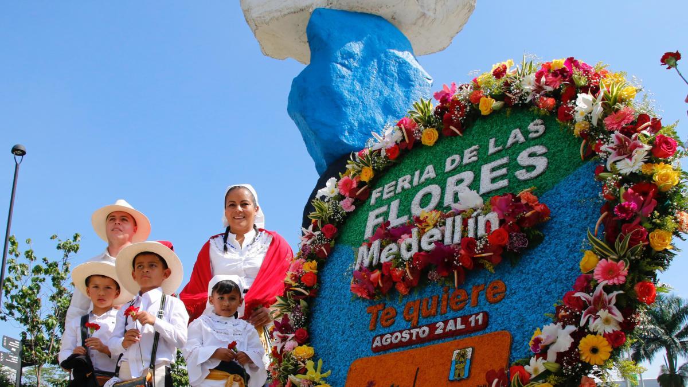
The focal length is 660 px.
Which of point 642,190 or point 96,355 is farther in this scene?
point 96,355

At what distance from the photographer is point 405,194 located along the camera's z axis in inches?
209

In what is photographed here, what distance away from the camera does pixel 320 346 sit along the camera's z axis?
5.12m

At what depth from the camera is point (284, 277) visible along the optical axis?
5.85 meters

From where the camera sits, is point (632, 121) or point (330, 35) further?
point (330, 35)

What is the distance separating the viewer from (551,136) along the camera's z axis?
4438 mm

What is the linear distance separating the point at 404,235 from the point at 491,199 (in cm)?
78

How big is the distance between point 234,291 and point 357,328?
3.23 feet

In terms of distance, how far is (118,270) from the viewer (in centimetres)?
555

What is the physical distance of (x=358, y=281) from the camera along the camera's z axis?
16.2ft

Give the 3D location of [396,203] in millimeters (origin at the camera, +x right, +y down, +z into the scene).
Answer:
(419, 82, 5312)

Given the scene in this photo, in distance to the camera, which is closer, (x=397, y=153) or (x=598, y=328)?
(x=598, y=328)

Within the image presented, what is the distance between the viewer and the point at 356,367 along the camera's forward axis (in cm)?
465

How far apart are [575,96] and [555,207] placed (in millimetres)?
842

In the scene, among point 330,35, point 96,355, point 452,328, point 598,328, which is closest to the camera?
point 598,328

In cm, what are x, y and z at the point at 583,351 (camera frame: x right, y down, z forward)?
(121, 80, 336)

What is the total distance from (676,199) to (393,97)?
4.09m

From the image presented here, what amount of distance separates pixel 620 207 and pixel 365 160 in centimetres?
259

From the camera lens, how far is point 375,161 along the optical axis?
5.74 metres

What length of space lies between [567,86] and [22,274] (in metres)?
10.7

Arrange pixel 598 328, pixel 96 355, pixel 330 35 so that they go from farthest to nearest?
1. pixel 330 35
2. pixel 96 355
3. pixel 598 328

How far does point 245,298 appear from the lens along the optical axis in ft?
17.9

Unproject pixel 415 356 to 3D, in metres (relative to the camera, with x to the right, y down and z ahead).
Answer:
(0.46, 1.05, 4.27)
